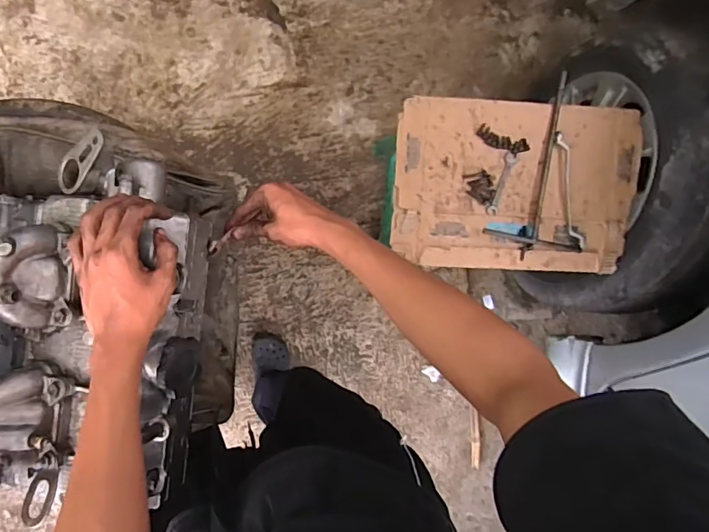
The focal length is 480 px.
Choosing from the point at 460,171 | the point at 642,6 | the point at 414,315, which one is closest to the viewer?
the point at 414,315

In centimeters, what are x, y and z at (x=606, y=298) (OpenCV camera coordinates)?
(46.4, 6.8, 102.4)

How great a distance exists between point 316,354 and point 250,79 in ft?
2.42

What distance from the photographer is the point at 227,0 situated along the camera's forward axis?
3.933ft

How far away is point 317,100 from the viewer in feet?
4.20

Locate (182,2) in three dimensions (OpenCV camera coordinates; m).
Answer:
(-0.435, -0.652, 1.182)

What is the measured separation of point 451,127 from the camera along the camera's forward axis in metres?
0.89

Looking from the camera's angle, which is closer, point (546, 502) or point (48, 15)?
point (546, 502)

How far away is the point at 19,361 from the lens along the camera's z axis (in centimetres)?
45.3

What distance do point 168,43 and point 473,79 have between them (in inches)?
30.59

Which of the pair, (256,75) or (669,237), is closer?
(669,237)

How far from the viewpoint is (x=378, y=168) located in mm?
1345

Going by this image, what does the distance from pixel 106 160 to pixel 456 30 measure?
111.6cm

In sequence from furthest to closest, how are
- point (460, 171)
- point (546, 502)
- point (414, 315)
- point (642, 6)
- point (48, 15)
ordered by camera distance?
point (642, 6) > point (48, 15) > point (460, 171) > point (414, 315) > point (546, 502)

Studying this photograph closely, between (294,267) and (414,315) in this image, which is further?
(294,267)

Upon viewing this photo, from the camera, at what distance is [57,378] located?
43.3 centimetres

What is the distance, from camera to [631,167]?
94.3cm

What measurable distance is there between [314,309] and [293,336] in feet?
0.31

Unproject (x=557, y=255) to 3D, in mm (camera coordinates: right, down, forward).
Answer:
(343, -15, 934)

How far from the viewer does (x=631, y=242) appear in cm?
95.6

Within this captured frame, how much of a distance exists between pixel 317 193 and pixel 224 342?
63.8cm

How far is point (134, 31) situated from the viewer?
1.15 meters

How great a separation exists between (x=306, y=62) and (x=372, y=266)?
93.0 cm
